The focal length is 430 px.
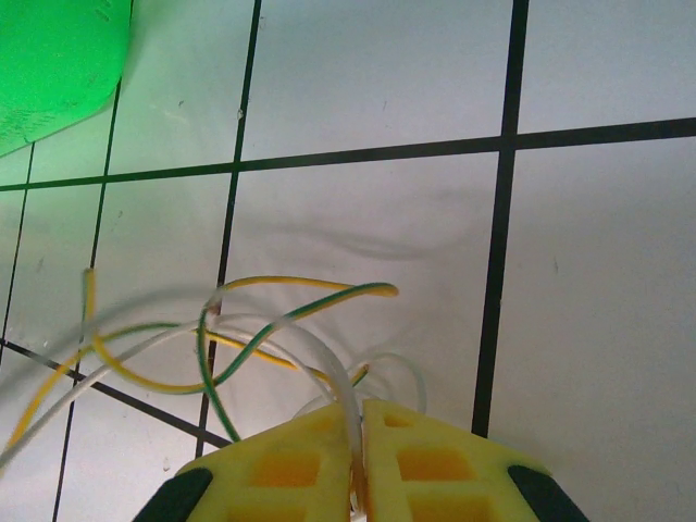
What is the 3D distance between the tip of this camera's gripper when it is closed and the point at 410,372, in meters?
0.026

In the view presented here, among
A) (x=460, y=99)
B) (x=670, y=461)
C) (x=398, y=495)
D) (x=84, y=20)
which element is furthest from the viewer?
(x=84, y=20)

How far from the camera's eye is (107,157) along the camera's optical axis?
220 mm

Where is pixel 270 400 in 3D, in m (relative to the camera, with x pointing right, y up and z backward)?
(-0.025, -0.044, -0.140)

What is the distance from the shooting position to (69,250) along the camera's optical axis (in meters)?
0.232

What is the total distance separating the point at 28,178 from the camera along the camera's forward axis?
0.274 metres

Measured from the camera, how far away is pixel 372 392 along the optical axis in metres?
0.120

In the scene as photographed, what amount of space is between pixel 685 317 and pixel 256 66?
6.06 inches

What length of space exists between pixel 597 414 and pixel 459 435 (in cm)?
3.7

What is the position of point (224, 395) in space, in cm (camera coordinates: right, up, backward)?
(-4.4, -4.6, -15.2)

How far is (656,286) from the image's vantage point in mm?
86

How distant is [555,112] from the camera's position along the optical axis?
101 mm

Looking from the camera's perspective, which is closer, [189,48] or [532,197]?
[532,197]

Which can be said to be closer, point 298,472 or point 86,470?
point 298,472

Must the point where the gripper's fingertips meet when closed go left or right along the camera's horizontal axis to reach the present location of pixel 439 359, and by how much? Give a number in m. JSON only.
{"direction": "right", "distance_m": 0.022}

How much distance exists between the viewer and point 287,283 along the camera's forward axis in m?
0.142

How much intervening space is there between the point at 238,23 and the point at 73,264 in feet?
0.500

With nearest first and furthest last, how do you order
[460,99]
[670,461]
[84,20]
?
1. [670,461]
2. [460,99]
3. [84,20]

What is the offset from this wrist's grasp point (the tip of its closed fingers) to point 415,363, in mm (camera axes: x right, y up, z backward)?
(16, 8, -21)

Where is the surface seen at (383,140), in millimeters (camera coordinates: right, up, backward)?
(11, 37, -127)

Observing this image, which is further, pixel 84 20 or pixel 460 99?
pixel 84 20

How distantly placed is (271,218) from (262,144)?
0.094ft

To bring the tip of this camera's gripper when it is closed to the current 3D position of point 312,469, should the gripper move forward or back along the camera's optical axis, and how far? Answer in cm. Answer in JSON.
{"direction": "back", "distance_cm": 2.4}

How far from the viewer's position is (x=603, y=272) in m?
0.092

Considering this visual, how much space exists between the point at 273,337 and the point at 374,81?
87 mm

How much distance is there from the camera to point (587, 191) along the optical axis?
95 mm

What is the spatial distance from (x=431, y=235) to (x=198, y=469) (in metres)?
0.078
